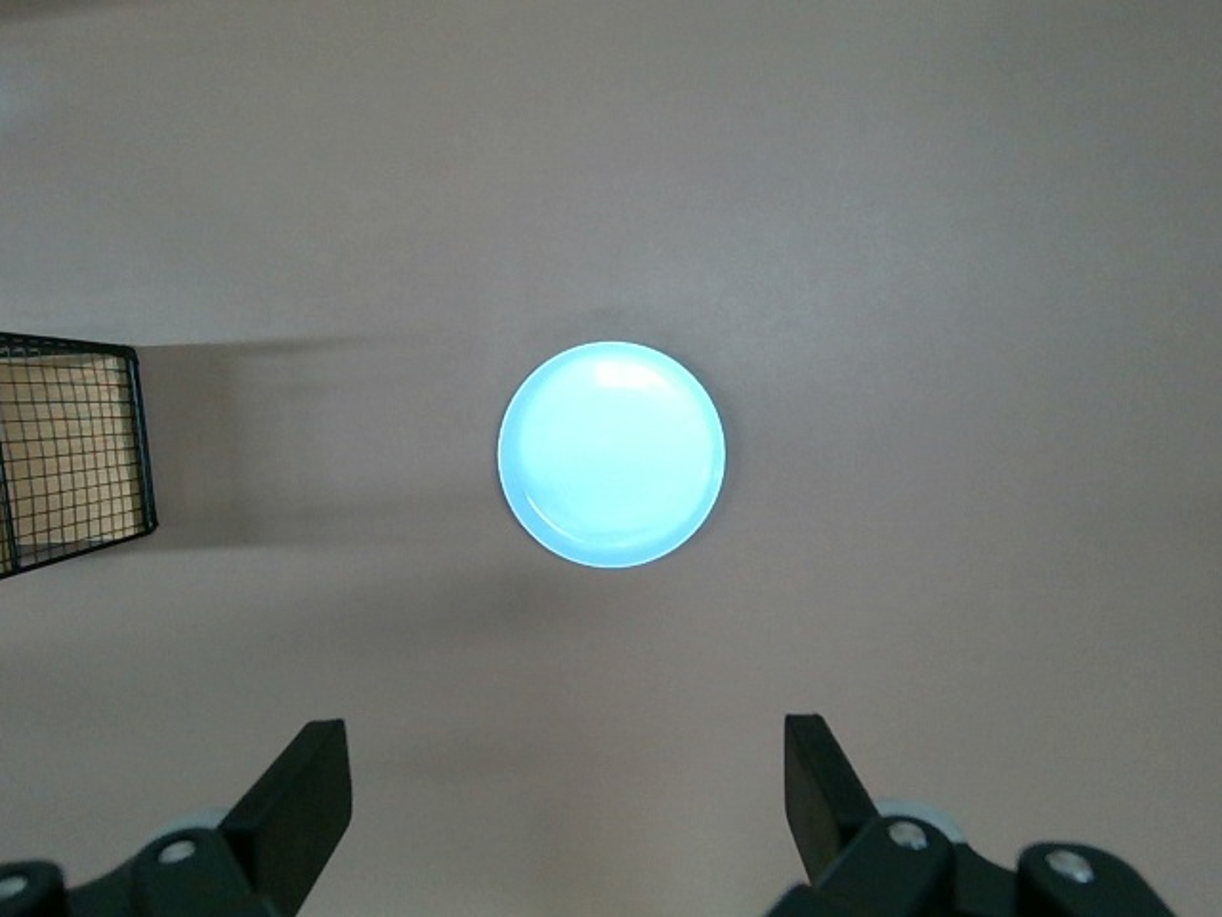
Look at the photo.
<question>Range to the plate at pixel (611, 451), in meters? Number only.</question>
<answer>0.616</answer>
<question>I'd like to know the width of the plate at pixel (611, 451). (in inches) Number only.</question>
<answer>7.4</answer>
